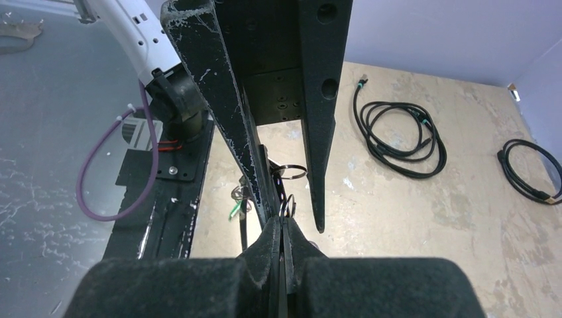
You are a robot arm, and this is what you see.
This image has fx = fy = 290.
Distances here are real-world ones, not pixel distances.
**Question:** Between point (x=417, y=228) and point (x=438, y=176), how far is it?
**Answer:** 12.7 cm or so.

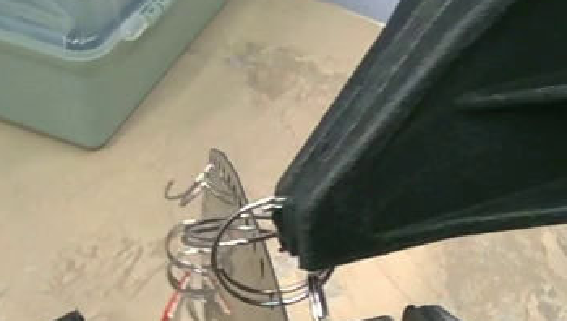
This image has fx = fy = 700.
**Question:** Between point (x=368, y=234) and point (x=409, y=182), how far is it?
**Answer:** 1.1 cm or so.

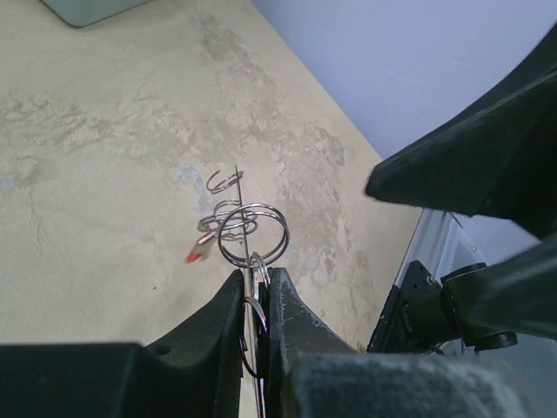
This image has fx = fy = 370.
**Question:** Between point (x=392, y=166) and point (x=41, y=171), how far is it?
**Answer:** 28.8 cm or so.

